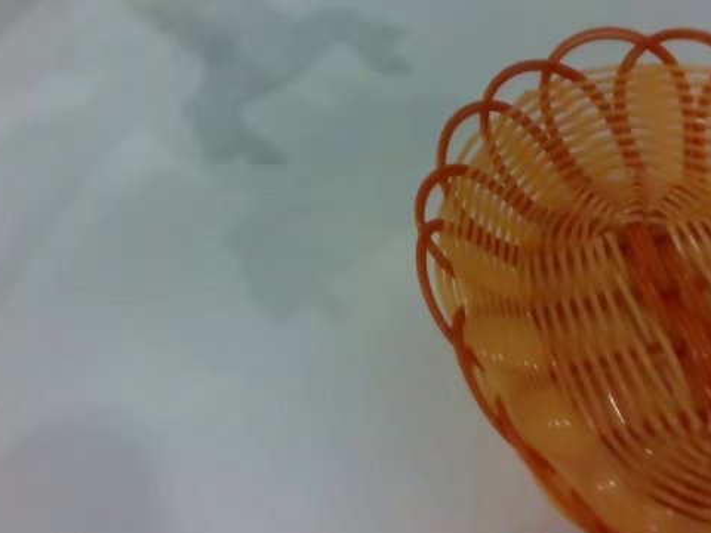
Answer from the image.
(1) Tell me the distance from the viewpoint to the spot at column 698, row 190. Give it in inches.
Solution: Around 12.2in.
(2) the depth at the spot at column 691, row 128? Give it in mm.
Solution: Around 315mm.
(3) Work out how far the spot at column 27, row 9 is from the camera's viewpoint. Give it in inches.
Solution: Around 21.6in.
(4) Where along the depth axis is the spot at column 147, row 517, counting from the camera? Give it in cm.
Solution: Around 29.8cm.
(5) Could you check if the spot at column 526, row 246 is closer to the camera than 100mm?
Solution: No.
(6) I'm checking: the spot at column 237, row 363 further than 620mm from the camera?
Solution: No.
